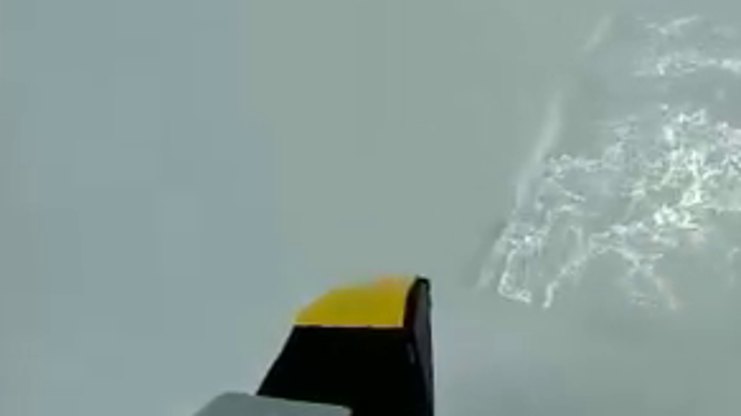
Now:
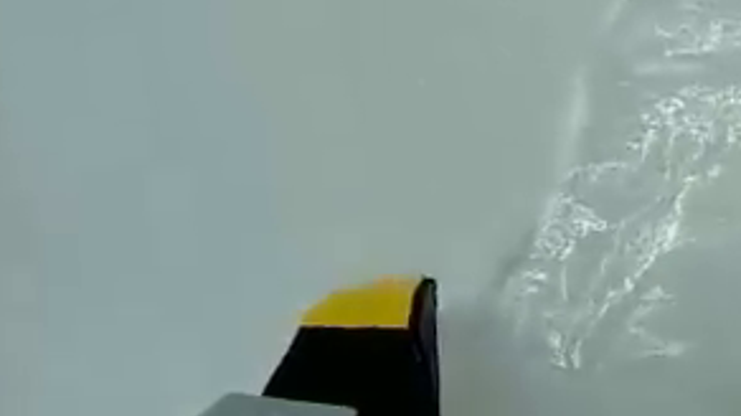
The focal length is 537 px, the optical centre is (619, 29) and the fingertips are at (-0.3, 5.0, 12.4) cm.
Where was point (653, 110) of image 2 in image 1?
[619, 133]
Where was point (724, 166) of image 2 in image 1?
[683, 176]
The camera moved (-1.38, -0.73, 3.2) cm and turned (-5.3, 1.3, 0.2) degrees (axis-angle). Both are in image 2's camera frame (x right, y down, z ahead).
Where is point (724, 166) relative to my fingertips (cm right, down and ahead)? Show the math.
In image 1: (683, 176)
Lens distortion: small
Without the rotation = (683, 176) rotated by (5.3, -1.3, -0.2) degrees = (670, 123)
Shift in x = 670 - 724 = -54 px
Pixels from centre = 670 - 619 = 51 px
Depth = (focal length × move right - pixels from centre × move ahead) / shift = (537 × (-1.38) - 51 × 3.2) / (-54) = (-741.06 - 163.2) / (-54) = -904.26 / (-54) = 16.7 cm
Right of the camera ≈ 3.4 cm
Down from the camera ≈ 4.4 cm
Offset = (right, down, depth) - fingertips = (3.4, 4.4, 16.7) - (-0.3, 5.0, 12.4) = (3.7, -0.6, 4.3) cm
Would the fingertips close on that exact spot? no
